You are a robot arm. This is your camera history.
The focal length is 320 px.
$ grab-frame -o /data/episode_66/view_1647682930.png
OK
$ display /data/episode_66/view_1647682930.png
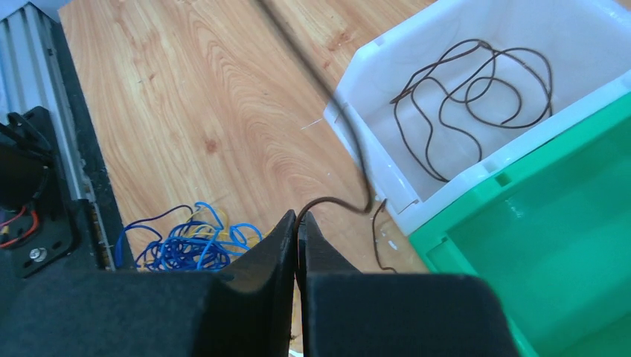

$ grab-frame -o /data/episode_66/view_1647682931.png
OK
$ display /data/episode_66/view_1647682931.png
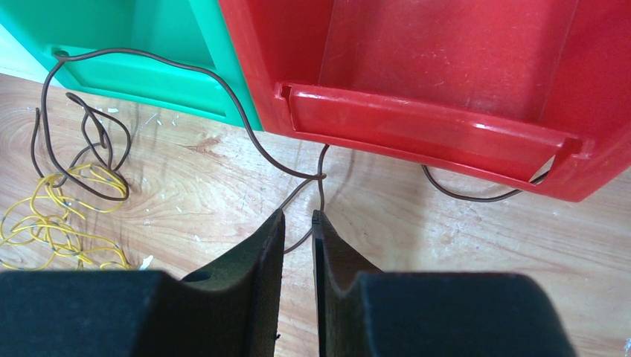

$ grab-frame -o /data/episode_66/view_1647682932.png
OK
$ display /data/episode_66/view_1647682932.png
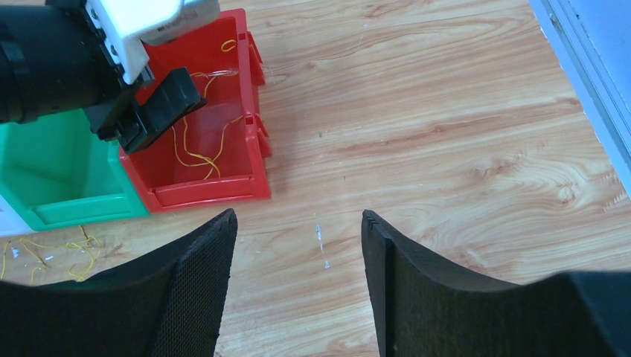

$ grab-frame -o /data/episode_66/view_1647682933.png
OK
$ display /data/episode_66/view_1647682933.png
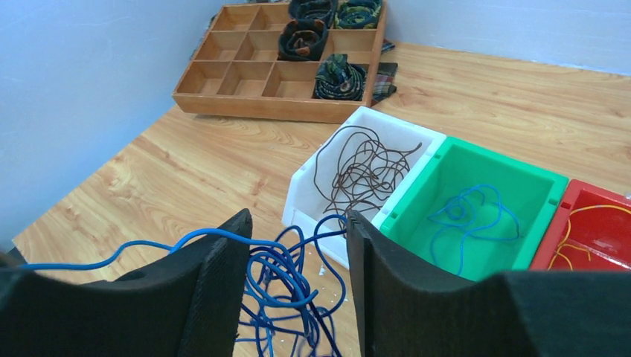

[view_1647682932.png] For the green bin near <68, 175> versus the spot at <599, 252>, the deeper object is the green bin near <68, 175>.
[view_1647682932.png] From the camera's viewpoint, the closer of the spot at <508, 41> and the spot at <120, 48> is the spot at <120, 48>.
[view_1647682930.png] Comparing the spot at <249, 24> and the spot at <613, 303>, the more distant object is the spot at <249, 24>.
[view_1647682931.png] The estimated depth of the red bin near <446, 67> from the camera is fourteen centimetres.
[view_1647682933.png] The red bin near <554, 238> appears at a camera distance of twenty-seven centimetres.
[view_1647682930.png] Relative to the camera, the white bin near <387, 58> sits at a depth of twenty-three centimetres.
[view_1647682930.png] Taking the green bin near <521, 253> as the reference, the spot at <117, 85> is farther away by fifteen centimetres.
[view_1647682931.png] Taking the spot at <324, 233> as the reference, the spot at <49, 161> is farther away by twelve centimetres.
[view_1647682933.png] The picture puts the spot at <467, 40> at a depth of fifty-seven centimetres.
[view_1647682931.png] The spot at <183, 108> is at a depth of fifteen centimetres.
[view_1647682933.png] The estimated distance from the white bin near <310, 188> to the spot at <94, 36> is forty-nine centimetres.
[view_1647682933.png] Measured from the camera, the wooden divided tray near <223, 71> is sixty-one centimetres away.
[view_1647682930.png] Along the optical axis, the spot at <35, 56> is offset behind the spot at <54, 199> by ten centimetres.
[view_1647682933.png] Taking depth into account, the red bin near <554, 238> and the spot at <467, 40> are forty-two centimetres apart.
